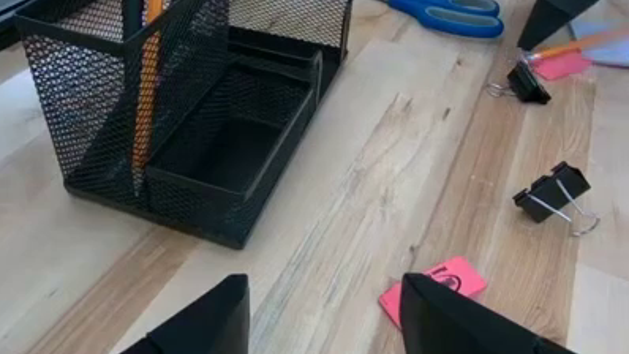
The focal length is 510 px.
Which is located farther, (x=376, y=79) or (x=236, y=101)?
(x=376, y=79)

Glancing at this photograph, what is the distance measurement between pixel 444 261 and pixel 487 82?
190mm

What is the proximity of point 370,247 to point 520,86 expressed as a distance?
0.20m

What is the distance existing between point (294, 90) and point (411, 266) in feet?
0.40

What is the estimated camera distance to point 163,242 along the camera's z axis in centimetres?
25.1

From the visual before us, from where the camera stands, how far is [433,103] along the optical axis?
0.37 m

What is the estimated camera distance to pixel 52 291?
22.3 centimetres

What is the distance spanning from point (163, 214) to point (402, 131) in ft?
0.55

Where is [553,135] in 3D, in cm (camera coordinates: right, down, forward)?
(16.1, -2.8, 35.8)

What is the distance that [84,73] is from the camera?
0.21m

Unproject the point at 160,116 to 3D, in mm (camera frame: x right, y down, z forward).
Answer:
(-74, -29, 244)

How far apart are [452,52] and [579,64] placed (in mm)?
101

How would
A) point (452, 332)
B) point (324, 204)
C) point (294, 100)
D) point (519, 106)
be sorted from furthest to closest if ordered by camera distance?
1. point (519, 106)
2. point (294, 100)
3. point (324, 204)
4. point (452, 332)

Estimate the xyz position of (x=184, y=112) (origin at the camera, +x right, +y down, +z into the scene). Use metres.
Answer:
(-0.069, -0.033, 0.268)

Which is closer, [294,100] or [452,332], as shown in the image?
[452,332]

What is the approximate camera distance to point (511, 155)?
33.7 centimetres

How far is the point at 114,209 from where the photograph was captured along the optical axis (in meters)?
0.26

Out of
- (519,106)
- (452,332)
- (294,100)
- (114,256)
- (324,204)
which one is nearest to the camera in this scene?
(452,332)

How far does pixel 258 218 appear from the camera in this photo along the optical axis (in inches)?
10.62

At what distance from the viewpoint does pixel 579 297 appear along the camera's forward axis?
256mm

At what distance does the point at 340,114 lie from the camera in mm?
350

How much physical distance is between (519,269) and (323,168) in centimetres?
12.0

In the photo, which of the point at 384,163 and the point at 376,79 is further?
the point at 376,79
